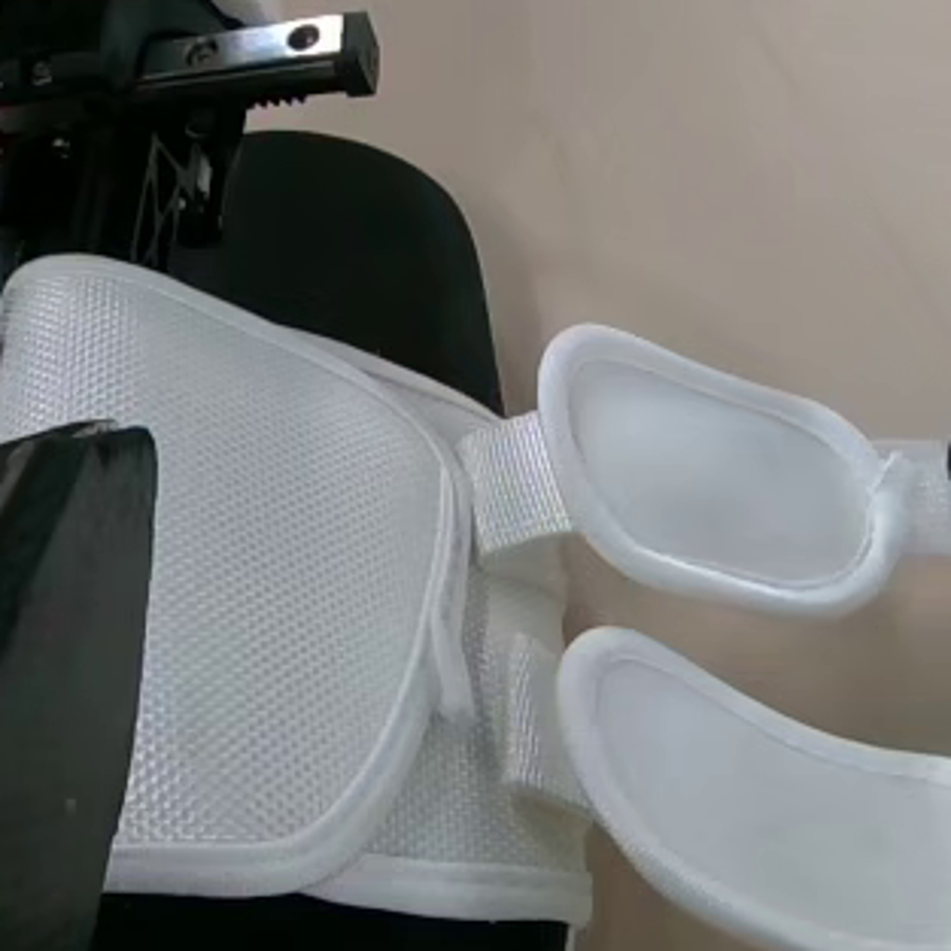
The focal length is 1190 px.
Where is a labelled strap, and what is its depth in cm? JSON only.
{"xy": [539, 770], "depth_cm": 18.2}
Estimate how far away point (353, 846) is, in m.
0.153
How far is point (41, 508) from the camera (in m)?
0.075
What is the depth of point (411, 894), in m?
0.165
